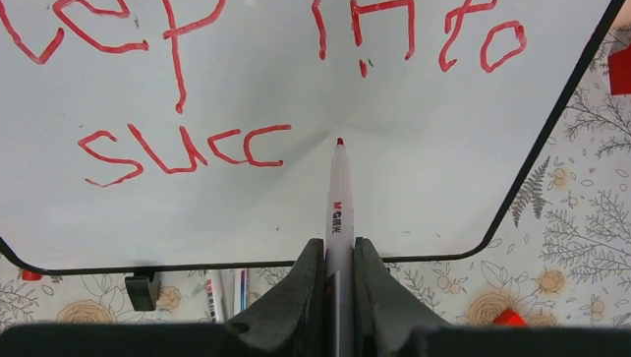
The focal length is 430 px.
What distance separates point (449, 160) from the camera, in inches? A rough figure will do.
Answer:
Approximately 9 inches.
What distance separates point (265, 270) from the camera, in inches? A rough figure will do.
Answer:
Approximately 12 inches.
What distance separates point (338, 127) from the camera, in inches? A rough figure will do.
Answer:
Approximately 8 inches.
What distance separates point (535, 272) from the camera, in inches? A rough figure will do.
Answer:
Approximately 12 inches.
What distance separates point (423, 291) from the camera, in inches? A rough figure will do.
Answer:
Approximately 12 inches.
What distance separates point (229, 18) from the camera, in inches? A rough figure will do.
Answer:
Approximately 6 inches.
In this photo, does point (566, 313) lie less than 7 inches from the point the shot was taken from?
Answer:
no
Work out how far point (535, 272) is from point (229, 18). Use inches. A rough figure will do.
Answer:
Best guess: 11 inches.
